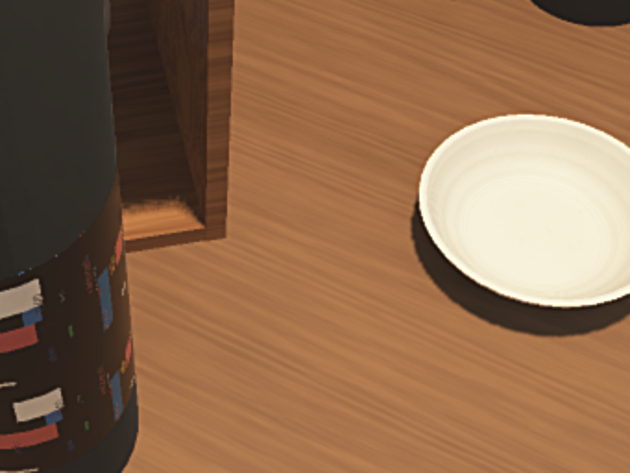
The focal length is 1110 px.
[request] Distance of pixel (x=501, y=283) from the lens in inches? Roughly is fine. Spell it out.
[reply] nineteen inches
[request] Which of pixel (x=156, y=181) or pixel (x=54, y=189) is the shorter distance from the camera?
[reply] pixel (x=54, y=189)
[request] Quick one: depth of pixel (x=329, y=414) in inches? Roughly is fine. Spell it out.
[reply] eighteen inches
[request] So how far away from us is the bowl seen at (x=547, y=211) in this picture in inches? Roughly is fine. Spell it out.
[reply] twenty-one inches
[request] Tell me if pixel (x=60, y=248) is beyond 8 inches from the camera.
[reply] yes
[request] Depth of pixel (x=455, y=0) from the viewer in inches? Roughly is fine. Spell it out.
[reply] twenty-four inches
[request] What's the camera depth reading for pixel (x=154, y=119) in inches? Roughly is fine. Spell it out.
[reply] twenty-one inches
